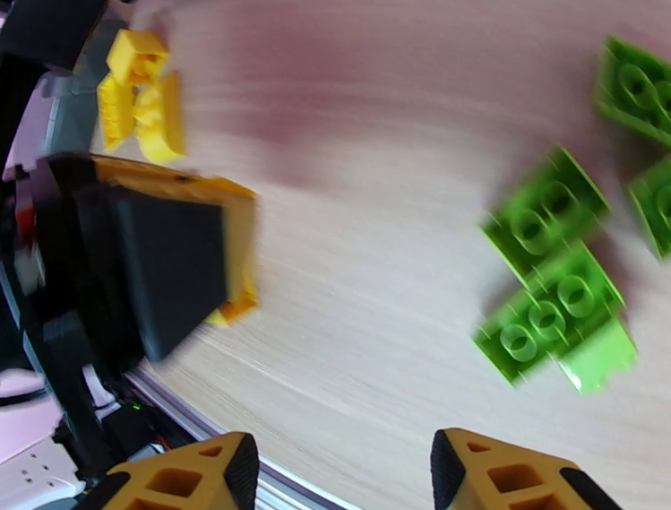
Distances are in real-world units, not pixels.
(1) How far do you reckon the point at (120, 300) is from the point at (560, 218)?
Solution: Roughly 0.153m.
(2) How far do you reckon the point at (548, 383) is from the point at (460, 256)?
Solution: Roughly 0.080m.
(3) How far do you reckon the point at (289, 240) is from the point at (549, 109)?
Solution: Roughly 0.153m.
(4) Estimate the extra distance from the camera to the point at (548, 383) compared with the point at (549, 109).
Solution: Roughly 0.027m.
(5) How far away from the viewer does the point at (460, 256) sit?
Solution: Roughly 0.167m.
(6) How far does the point at (568, 270) lie from the point of view of this shot?
Solution: Roughly 0.125m.
(7) quick check: the point at (289, 240) or the point at (120, 300) closer to cam?
Solution: The point at (120, 300).
